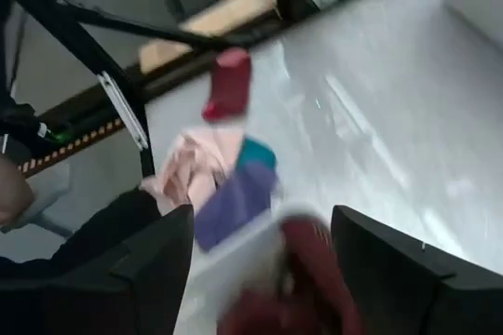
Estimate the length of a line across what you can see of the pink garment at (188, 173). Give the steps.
Actual size ≈ 16.8 cm
Opposite edges: (160, 210), (225, 127)
Apparent size = √((225 - 160)² + (210 - 127)²) = 105 px
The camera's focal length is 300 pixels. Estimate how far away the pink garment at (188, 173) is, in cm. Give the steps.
Distance = focal length · actual size / apparent size = 300 · 16.8 / 105 = 48.0 cm
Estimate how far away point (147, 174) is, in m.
0.546
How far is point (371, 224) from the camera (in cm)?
8.5
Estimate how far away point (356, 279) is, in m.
0.090
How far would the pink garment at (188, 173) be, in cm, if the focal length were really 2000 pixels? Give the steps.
Distance = focal length · actual size / apparent size = 2000 · 16.8 / 105 = 320.0 cm
